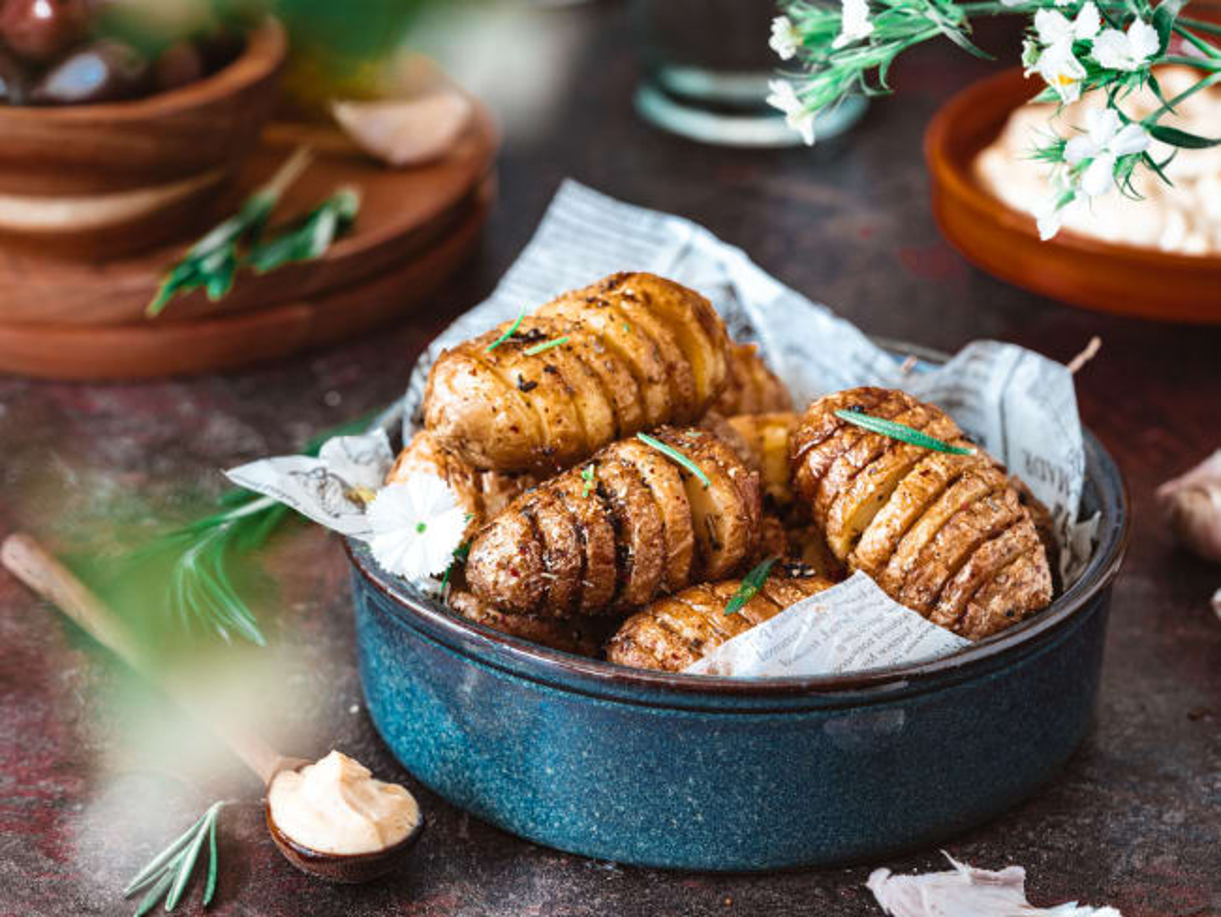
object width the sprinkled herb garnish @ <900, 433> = 0.4 cm
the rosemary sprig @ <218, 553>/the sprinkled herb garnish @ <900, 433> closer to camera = the sprinkled herb garnish
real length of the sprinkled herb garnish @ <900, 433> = 3.2 cm
